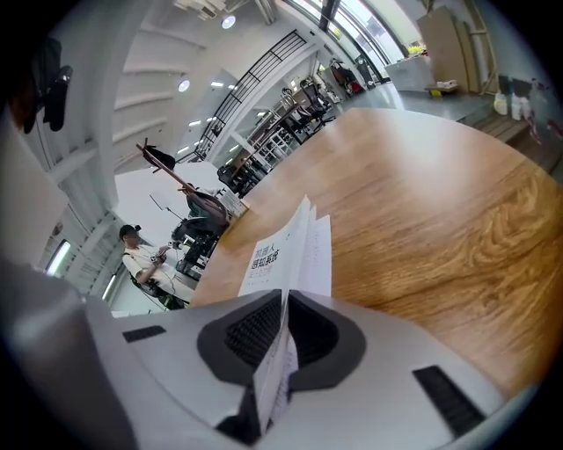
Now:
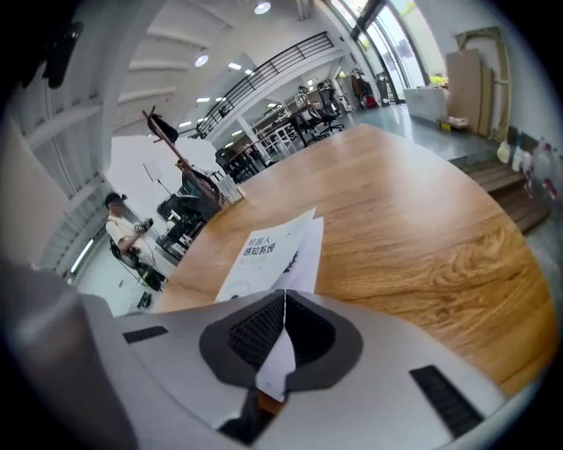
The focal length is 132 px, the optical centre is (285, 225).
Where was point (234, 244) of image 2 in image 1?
[243, 258]
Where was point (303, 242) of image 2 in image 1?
[308, 242]
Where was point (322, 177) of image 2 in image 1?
[320, 170]
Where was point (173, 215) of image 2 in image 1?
[187, 239]
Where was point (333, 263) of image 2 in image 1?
[348, 262]
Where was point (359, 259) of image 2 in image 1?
[378, 252]
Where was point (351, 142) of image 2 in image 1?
[343, 128]
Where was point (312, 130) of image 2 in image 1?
[305, 129]
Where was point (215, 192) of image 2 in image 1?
[222, 209]
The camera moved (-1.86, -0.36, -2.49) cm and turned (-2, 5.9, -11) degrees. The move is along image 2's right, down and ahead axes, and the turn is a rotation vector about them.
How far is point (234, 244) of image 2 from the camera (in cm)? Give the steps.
Match in image 1: (243, 258)
Lens distortion: small
Corrected for the turn = (243, 258) rotated by (2, -5.9, 11) degrees = (223, 244)
Shift in x = 223 − 234 = -11 px
Pixels from centre = 223 − 285 = -62 px
Depth = (focal length × move right − pixels from centre × move ahead) / shift = (132 × (-1.86) − (-62) × (-2.49)) / (-11) = (-245.52 − 154.38) / (-11) = -399.9 / (-11) = 36.4 cm
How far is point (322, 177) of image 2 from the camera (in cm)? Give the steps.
Match in image 1: (320, 170)
Lens distortion: small
Corrected for the turn = (320, 170) rotated by (2, -5.9, 11) degrees = (316, 172)
Shift in x = 316 − 322 = -6 px, too small to triangulate
Estimated depth ≈ 35.6 cm
